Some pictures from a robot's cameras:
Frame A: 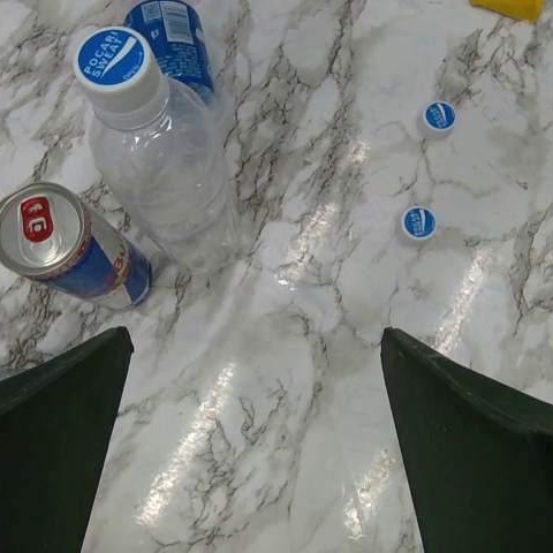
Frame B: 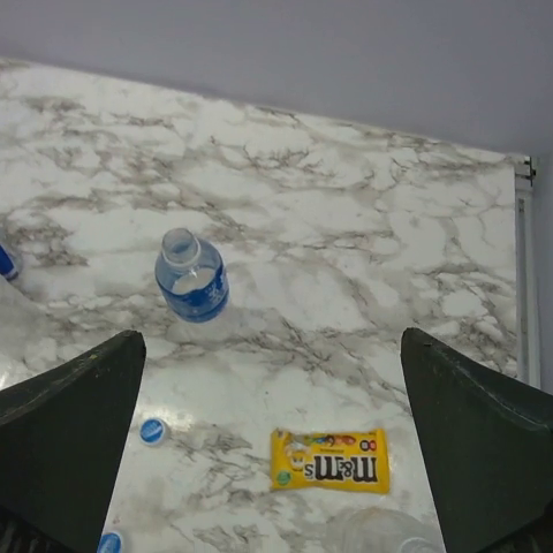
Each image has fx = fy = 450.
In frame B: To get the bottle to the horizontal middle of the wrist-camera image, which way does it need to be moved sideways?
right

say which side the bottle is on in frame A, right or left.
left

